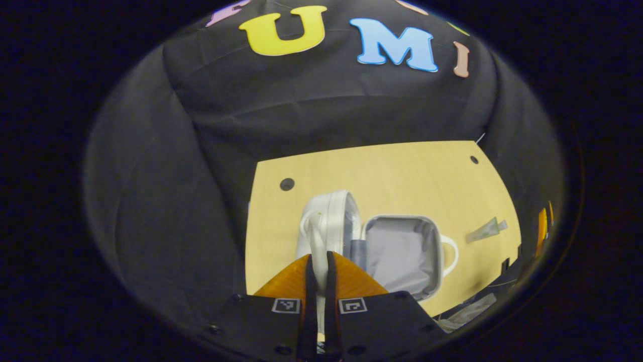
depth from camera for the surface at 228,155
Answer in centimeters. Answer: About 97 centimeters from the camera.
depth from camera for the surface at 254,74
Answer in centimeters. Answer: About 54 centimeters from the camera.
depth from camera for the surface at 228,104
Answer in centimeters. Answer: About 66 centimeters from the camera.
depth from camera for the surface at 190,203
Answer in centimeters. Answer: About 68 centimeters from the camera.
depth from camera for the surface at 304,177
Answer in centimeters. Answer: About 68 centimeters from the camera.
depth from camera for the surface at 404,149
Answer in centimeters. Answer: About 74 centimeters from the camera.
